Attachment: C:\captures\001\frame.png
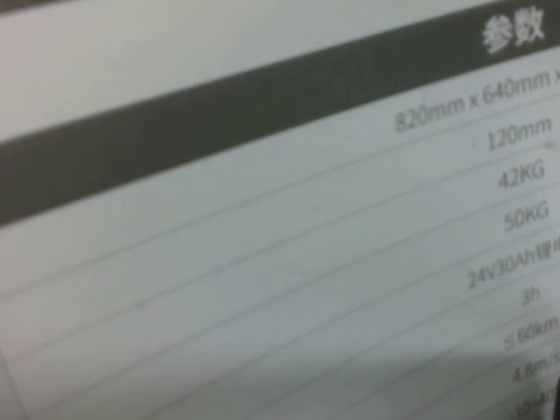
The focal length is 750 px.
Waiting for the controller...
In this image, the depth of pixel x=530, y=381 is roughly eleven centimetres.
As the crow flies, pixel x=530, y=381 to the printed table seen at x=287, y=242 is five centimetres.
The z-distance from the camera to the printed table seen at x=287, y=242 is nine centimetres.
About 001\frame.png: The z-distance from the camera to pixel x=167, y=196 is eight centimetres.
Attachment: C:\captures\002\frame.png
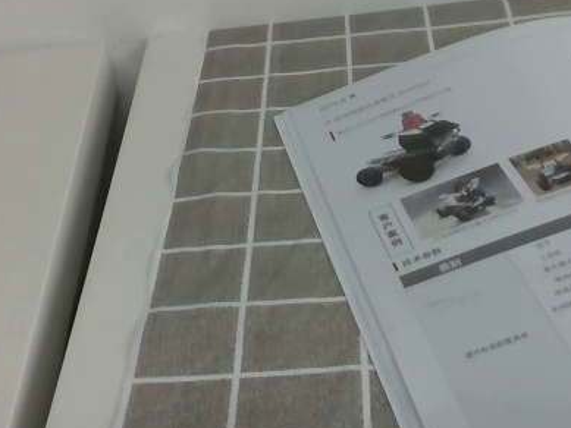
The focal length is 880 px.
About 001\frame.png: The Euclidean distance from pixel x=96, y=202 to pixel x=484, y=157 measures five centimetres.
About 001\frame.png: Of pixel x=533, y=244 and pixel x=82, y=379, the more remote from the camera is pixel x=533, y=244.
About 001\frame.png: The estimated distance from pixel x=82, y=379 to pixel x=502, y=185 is six centimetres.
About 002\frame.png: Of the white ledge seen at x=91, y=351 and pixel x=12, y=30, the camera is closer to the white ledge seen at x=91, y=351.
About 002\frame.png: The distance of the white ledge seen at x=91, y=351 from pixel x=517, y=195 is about twenty centimetres.
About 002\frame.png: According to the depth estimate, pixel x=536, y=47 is forty-nine centimetres from the camera.
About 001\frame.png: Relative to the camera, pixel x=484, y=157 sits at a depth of ten centimetres.
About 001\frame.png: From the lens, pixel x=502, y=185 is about ten centimetres away.
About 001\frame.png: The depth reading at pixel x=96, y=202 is eight centimetres.
